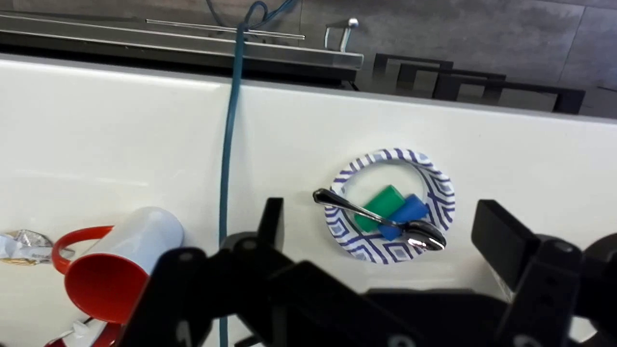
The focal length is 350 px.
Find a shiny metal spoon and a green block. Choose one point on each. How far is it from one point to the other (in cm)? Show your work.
Shiny metal spoon: pixel (422, 235), depth ≈ 41.3 cm
Green block: pixel (386, 203), depth ≈ 41.9 cm
Difference across the image ≈ 5.5 cm
Depth difference = 41.9 - 41.3 = 0.6 cm
Total distance = sqrt(difference across the image^2 + depth difference^2) = sqrt(5.5^2 + 0.6^2) = 5.5 cm
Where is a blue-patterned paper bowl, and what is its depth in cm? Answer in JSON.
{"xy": [367, 246], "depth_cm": 44.3}
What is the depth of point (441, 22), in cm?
115.7
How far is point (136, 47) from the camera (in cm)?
42.4
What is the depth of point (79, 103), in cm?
39.6
